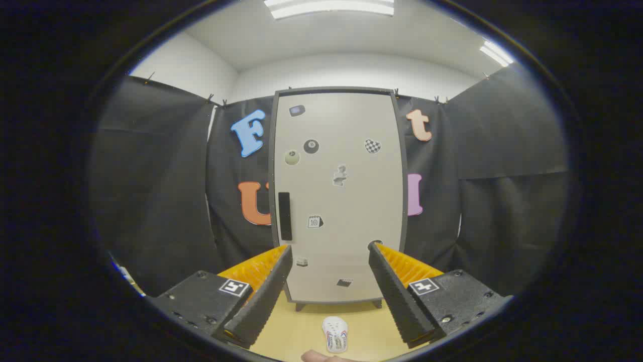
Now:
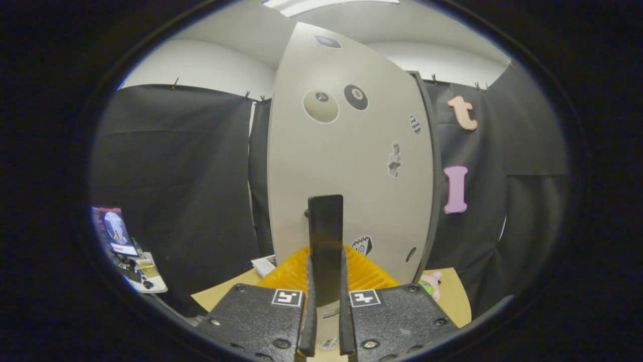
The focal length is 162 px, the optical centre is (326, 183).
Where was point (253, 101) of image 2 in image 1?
[214, 105]
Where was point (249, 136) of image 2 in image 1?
[207, 141]
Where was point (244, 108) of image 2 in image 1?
[206, 111]
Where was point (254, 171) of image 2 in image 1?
[211, 179]
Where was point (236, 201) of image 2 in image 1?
[194, 211]
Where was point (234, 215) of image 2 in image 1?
[194, 225]
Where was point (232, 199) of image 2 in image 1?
[191, 208]
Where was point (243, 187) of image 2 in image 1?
[200, 196]
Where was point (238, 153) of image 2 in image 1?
[196, 160]
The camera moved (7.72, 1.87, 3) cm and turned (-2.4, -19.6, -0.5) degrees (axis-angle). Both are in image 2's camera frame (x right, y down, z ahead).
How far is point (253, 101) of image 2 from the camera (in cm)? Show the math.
Same point in image 1: (214, 105)
Lens distortion: too large to triangulate
Estimated depth ≈ 108.0 cm
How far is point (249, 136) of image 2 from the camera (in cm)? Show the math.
Same point in image 1: (207, 141)
Lens distortion: too large to triangulate
Estimated depth ≈ 109.5 cm
